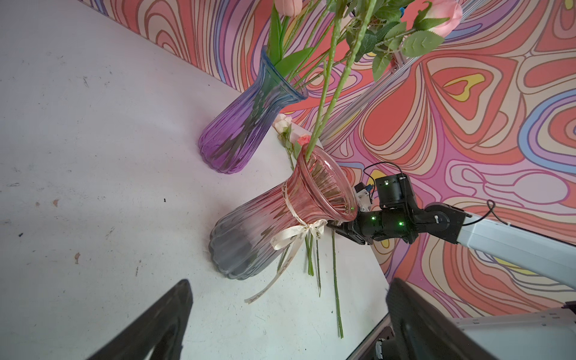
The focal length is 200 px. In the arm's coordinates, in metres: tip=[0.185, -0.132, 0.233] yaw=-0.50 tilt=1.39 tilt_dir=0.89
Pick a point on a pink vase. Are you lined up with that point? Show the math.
Pink vase: pixel (280, 224)
Going straight down, the gripper lands: below the image
Error right in the image ≈ 0.064 m
Error up in the image ≈ 0.109 m
Image right, in the arm's axes = (cos(yaw), sin(yaw)) = (cos(-0.50), sin(-0.50)) = (0.878, -0.479)
Image up, in the arm's axes = (-sin(yaw), cos(yaw)) = (0.479, 0.878)
Move = error right × image right + error up × image up = 0.064 × (0.878, -0.479) + 0.109 × (0.479, 0.878) = (0.108, 0.065) m
Target = tip + move = (0.185, -0.132) + (0.108, 0.065) = (0.293, -0.067) m
Length of the move = √(0.108² + 0.065²) = 0.126 m
Lined up (within 0.02 m)? 0.126 ≥ 0.02, so no
